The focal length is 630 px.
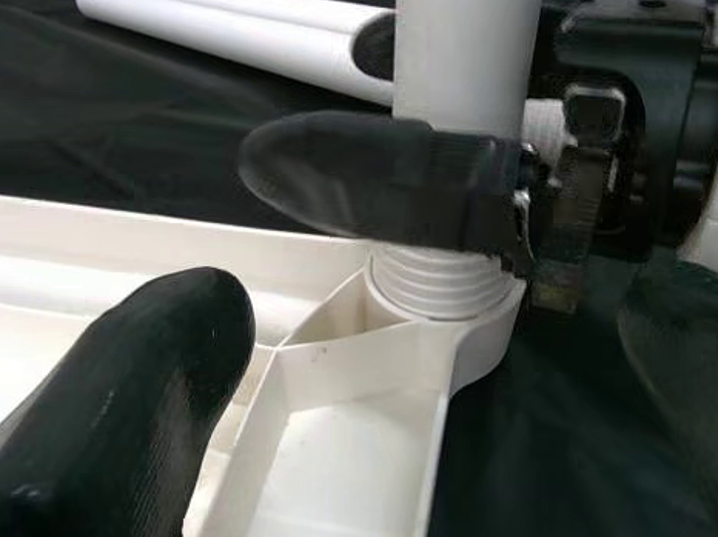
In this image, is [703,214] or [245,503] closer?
[703,214]

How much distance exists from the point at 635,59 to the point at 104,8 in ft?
1.220

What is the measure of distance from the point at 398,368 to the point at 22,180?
0.213 meters

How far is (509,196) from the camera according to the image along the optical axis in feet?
0.397

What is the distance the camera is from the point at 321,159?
0.132 m

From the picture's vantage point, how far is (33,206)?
0.735 ft

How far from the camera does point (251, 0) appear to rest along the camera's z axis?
372mm

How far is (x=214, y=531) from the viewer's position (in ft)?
0.488

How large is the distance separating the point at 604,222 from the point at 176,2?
1.108 feet

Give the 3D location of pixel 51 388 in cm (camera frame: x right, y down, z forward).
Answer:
(-3.1, 1.2, 6.5)

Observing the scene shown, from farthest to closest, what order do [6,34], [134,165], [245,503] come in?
[6,34], [134,165], [245,503]

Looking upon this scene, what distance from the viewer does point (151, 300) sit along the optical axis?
8.1 centimetres

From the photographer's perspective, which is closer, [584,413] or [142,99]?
[584,413]

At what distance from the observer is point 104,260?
22.6 cm

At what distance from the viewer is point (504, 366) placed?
0.209 metres

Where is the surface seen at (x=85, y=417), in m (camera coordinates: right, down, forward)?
(-0.026, 0.014, 0.061)

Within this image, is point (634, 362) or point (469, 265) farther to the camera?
point (469, 265)

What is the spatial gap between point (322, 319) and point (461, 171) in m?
0.076

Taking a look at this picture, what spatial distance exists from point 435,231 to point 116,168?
214 mm

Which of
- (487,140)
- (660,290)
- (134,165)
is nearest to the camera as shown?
(660,290)

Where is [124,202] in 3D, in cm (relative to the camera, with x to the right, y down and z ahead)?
(-10.3, -2.9, 27.6)

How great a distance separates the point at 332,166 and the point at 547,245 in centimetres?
4.8

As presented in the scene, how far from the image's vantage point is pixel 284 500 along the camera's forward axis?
167 millimetres
